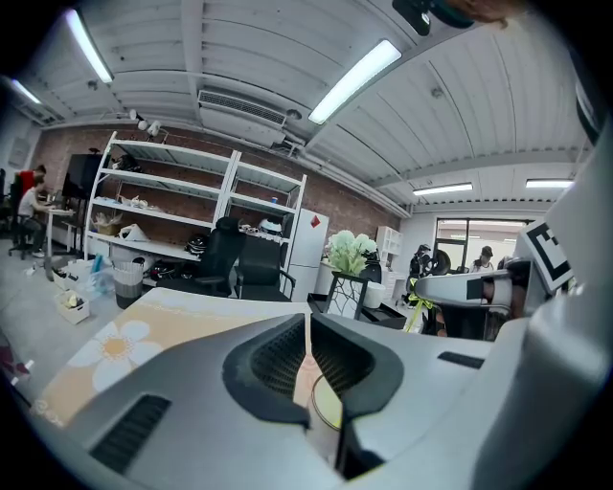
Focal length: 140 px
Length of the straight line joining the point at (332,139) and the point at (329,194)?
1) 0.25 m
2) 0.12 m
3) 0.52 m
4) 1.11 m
4
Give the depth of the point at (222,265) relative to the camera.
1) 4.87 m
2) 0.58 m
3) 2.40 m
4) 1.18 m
4
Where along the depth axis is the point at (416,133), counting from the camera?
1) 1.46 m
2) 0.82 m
1
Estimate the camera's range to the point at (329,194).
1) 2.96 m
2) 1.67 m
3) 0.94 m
1
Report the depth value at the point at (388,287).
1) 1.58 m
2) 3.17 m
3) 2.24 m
2
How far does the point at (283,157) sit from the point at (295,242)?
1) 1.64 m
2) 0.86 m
1
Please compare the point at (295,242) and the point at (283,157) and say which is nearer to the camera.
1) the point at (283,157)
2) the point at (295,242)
2
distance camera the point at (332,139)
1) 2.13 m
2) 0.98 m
1
